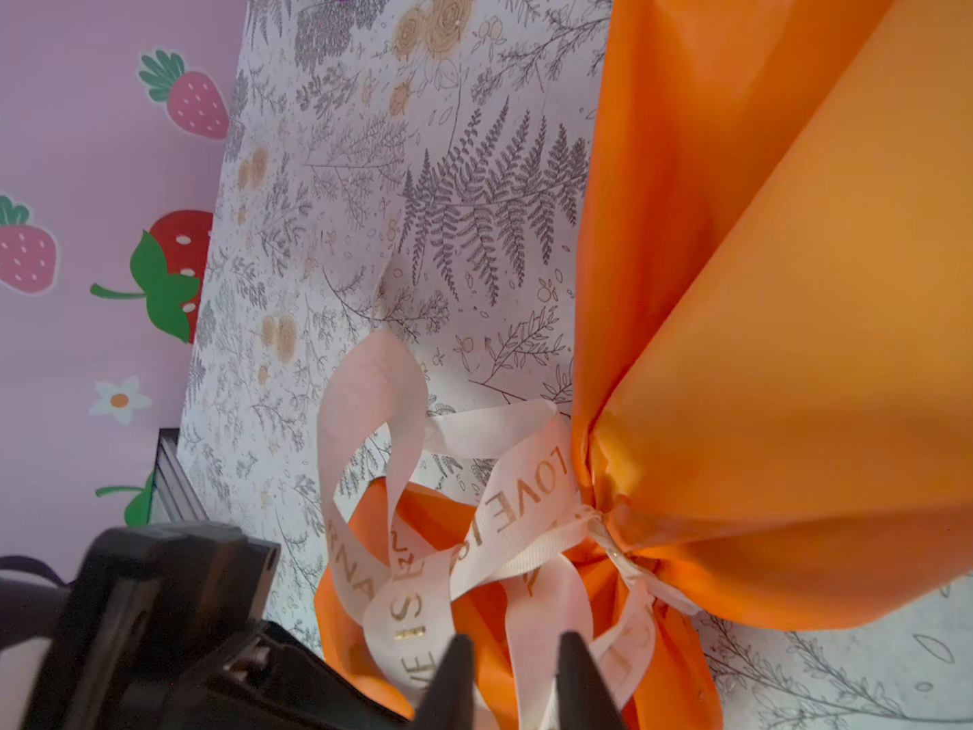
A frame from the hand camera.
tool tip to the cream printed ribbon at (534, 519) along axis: 4.5 cm
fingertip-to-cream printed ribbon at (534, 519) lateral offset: 0.7 cm right
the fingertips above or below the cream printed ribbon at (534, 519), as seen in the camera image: below
